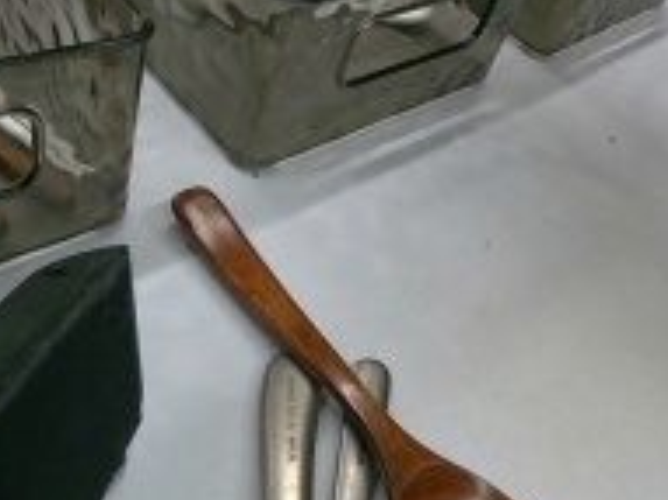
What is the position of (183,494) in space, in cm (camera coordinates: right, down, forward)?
(-4.0, 6.5, 20.4)

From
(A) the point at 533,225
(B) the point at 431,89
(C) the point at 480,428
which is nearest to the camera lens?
(C) the point at 480,428

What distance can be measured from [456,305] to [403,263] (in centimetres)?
2.4

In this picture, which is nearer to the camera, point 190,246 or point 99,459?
point 99,459

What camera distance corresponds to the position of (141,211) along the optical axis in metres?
0.262

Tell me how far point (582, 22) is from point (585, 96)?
0.136ft

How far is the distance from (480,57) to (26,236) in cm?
21.3

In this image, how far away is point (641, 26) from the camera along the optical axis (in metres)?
0.448

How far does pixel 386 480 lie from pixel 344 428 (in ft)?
0.069

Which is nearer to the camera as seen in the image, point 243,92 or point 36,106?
point 36,106

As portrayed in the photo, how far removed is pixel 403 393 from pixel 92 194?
11.5 cm

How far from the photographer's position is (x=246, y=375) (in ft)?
0.762

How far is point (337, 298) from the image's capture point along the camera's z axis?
0.260m

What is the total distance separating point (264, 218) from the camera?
275 mm

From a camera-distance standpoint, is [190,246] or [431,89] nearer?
[190,246]

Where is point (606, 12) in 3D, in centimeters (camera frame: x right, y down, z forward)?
(15.1, -13.1, 41.0)

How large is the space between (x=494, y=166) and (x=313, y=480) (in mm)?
171

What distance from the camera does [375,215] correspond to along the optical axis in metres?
0.290

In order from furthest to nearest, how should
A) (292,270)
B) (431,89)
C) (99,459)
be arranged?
(431,89) → (292,270) → (99,459)

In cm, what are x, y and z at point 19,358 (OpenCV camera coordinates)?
(-3.0, 1.0, 7.3)

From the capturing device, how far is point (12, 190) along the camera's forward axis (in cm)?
21.4

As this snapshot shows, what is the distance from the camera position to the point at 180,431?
0.216 m

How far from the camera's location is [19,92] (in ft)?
0.617
